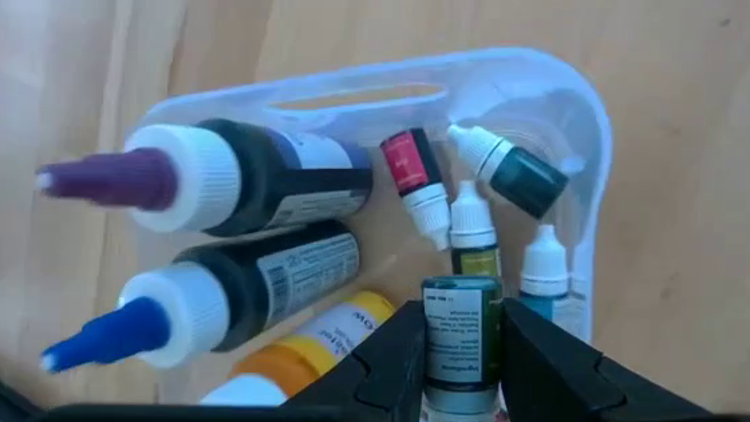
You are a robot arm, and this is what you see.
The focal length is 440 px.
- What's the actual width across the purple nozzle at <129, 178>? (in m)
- ~0.011 metres
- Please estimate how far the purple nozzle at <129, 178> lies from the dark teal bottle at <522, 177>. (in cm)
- ~12.0 centimetres
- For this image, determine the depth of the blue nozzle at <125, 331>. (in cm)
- ~10.5 centimetres
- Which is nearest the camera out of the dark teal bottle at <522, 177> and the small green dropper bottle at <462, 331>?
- the small green dropper bottle
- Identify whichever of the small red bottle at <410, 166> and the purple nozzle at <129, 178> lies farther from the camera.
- the small red bottle
